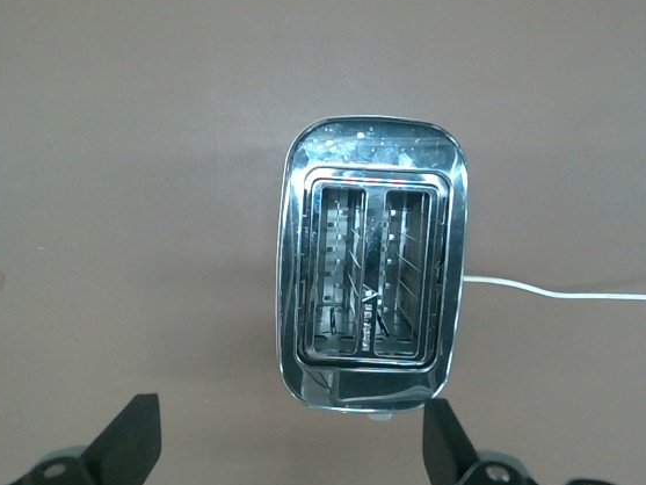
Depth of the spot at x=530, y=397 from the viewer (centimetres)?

56.7 centimetres.

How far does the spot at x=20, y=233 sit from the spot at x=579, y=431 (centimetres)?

74.6 centimetres.

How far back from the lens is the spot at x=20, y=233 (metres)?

0.545 metres.

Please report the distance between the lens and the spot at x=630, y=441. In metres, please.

0.573 metres.

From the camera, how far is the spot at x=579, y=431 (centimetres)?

57.1 centimetres.

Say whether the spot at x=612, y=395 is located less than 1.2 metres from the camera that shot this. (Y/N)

Y.

